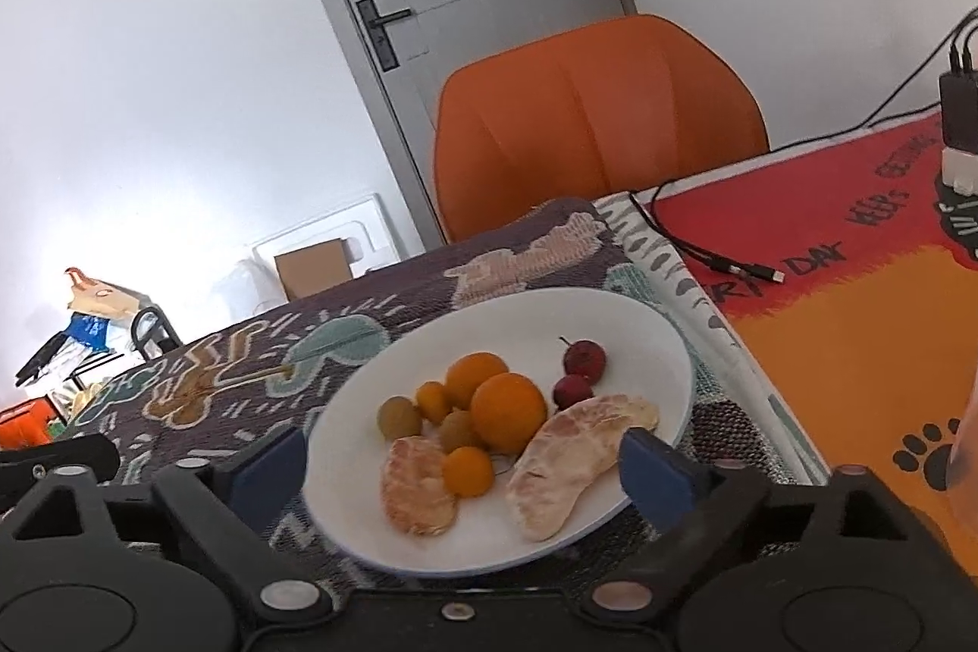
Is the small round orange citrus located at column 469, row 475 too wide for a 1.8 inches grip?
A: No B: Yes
A: No

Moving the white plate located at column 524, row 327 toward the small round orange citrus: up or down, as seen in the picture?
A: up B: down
B: down

